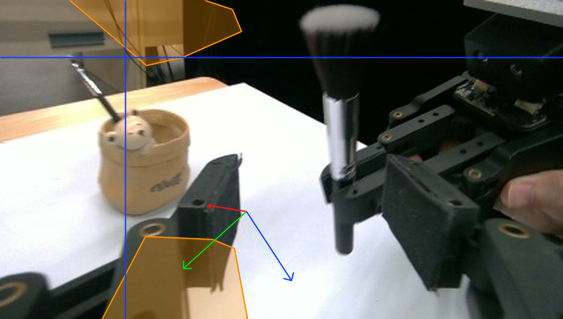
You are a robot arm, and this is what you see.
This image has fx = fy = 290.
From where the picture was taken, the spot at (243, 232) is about 11.5 inches away.
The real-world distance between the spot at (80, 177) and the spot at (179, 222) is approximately 11.6 inches.
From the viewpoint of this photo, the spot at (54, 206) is 10.5 inches away.
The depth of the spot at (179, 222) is 2.9 inches.
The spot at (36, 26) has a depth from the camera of 44.4 inches.
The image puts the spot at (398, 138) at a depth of 6.9 inches.
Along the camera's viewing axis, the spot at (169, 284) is 2.1 inches out.
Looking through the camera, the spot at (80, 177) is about 11.9 inches away.
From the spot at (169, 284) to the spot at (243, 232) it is 9.6 inches.
